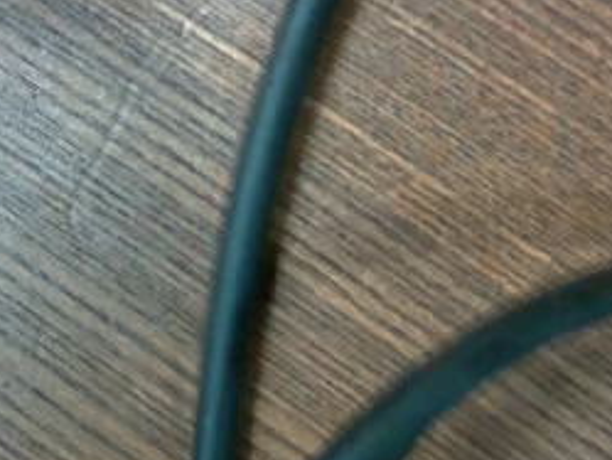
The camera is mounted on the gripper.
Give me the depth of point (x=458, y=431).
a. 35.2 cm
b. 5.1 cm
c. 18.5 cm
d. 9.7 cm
d
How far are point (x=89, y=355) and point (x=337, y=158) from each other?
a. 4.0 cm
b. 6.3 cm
a
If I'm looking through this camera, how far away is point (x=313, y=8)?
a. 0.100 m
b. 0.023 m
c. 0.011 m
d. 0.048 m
a
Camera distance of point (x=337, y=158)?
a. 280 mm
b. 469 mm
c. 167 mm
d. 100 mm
d
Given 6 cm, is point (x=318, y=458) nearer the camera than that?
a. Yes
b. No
b
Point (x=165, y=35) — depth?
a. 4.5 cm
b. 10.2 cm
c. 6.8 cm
b
